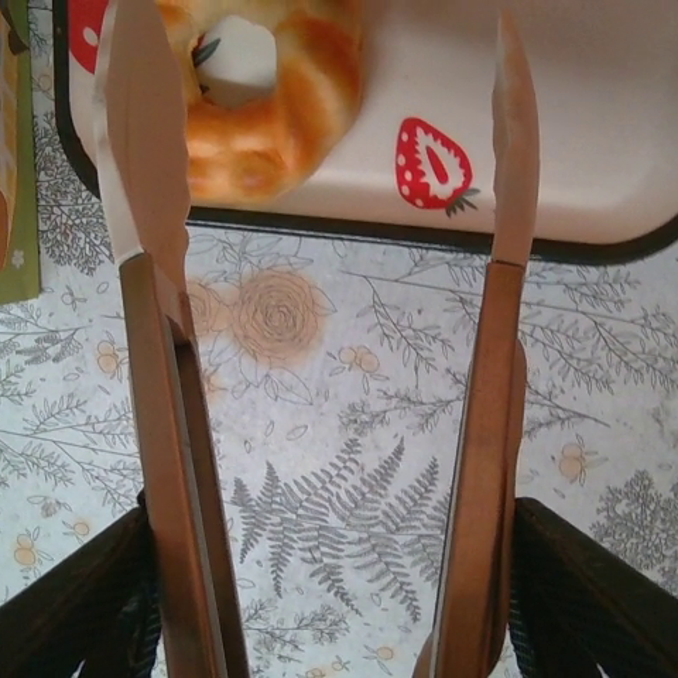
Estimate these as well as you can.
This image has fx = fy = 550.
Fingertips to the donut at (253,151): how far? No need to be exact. About 6 inches.
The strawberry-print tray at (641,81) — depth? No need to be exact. About 8 inches.
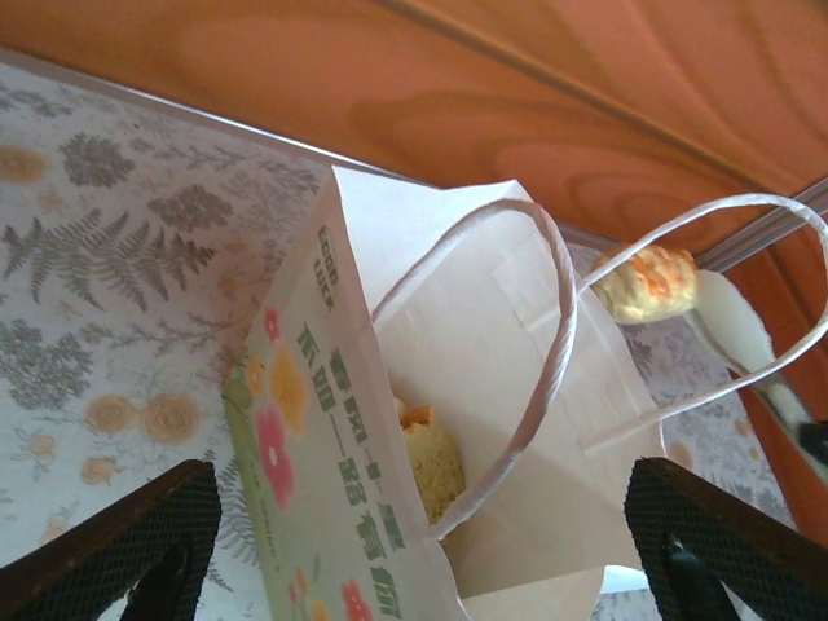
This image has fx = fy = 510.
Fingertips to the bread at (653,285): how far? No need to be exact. About 13 inches.
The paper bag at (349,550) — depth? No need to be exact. About 9 inches.
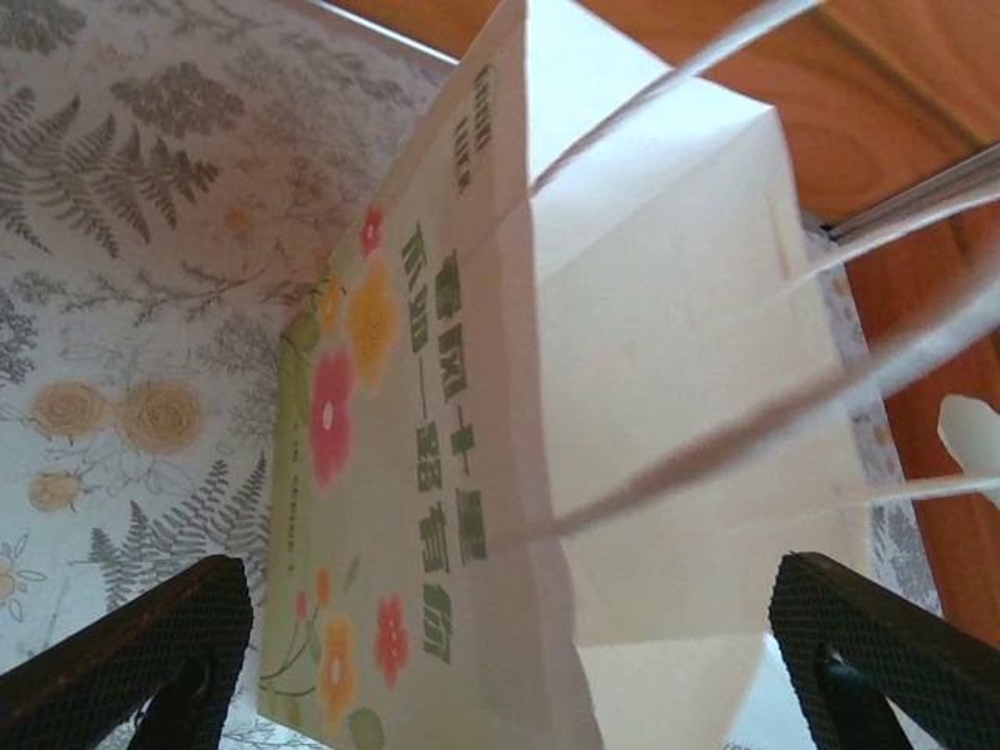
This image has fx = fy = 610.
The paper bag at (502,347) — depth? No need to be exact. About 6 inches.
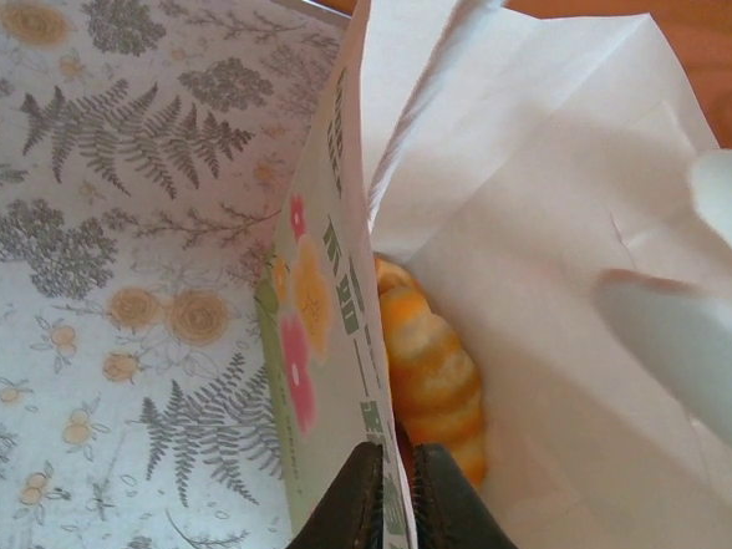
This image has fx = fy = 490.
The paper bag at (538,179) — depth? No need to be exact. About 9 inches.
